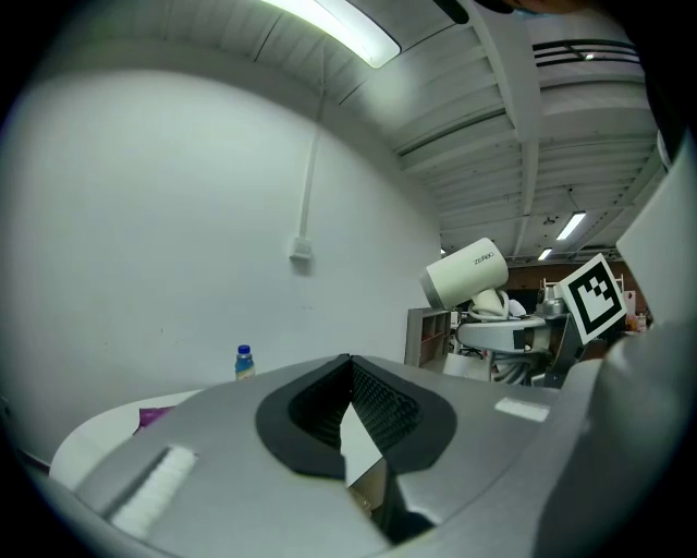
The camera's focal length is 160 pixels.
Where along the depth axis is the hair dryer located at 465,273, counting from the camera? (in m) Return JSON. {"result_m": 0.184}
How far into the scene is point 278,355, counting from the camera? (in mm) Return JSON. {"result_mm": 672}
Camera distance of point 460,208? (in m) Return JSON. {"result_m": 2.594}
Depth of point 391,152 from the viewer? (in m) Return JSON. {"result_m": 1.511}
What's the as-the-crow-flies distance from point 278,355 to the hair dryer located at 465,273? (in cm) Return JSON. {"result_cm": 77.0}
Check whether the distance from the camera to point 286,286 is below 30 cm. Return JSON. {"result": false}
